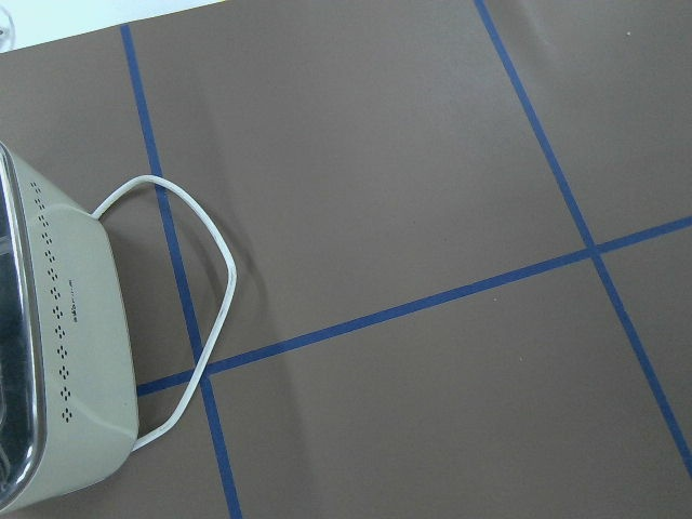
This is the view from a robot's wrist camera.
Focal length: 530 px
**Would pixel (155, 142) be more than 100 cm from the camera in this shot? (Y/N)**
N.

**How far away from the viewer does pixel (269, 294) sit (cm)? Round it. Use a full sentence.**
The estimated depth of pixel (269, 294) from the camera is 50 cm.

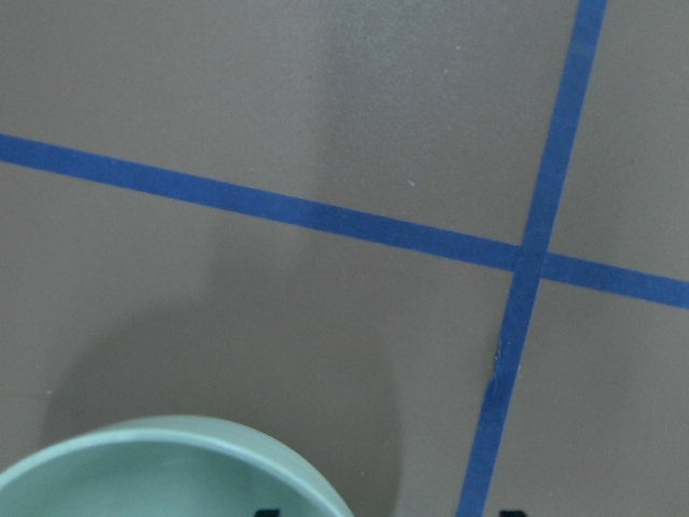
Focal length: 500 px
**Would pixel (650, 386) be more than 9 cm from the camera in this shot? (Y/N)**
Y.

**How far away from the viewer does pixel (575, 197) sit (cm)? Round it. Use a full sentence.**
The estimated depth of pixel (575, 197) from the camera is 18 cm.

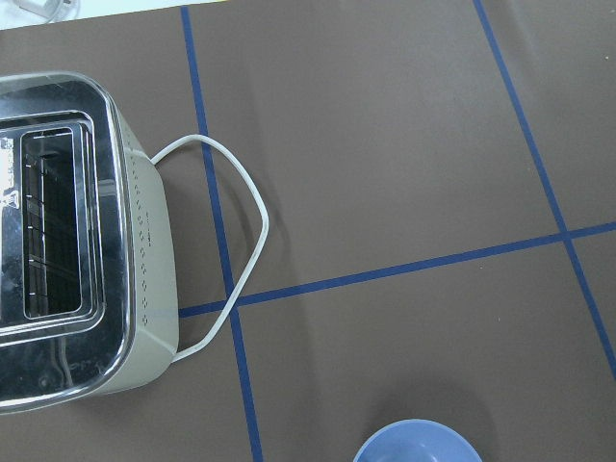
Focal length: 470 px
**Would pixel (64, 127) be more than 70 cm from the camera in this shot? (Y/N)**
N.

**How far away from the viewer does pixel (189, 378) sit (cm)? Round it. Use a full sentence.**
The estimated depth of pixel (189, 378) from the camera is 47 cm.

